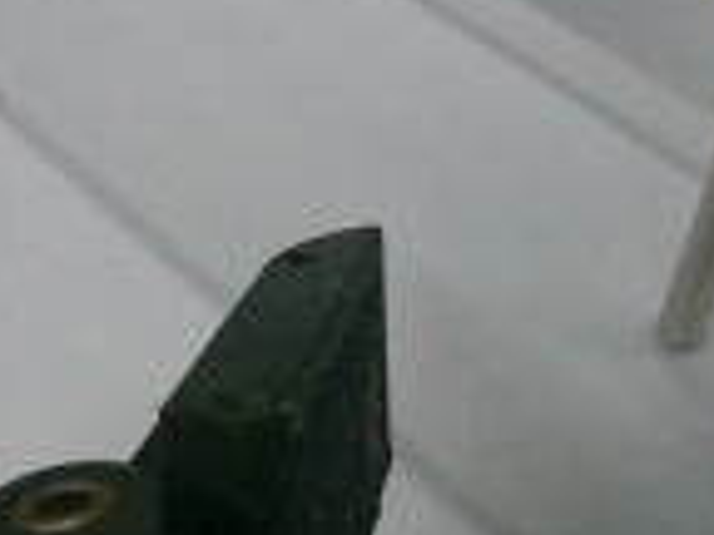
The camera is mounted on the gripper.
Operator: Is pixel (637, 418) at a shallower depth than pixel (627, 47)? Reply YES or NO.
Robot: YES
Operator: Work out whether pixel (404, 76) or pixel (478, 369) is the more distant one.
Robot: Pixel (404, 76) is the more distant one.
Operator: Is pixel (156, 245) out past 330mm from the camera? Reply YES or NO.
Robot: NO
Operator: Where along the depth axis is pixel (617, 185), counting from the camera?
Robot: I'd estimate 144mm.
Operator: Range to pixel (696, 180)?
Robot: It's roughly 143mm from the lens.
Operator: Can you measure pixel (627, 47) to pixel (478, 369)?
Robot: The distance is about 57mm.
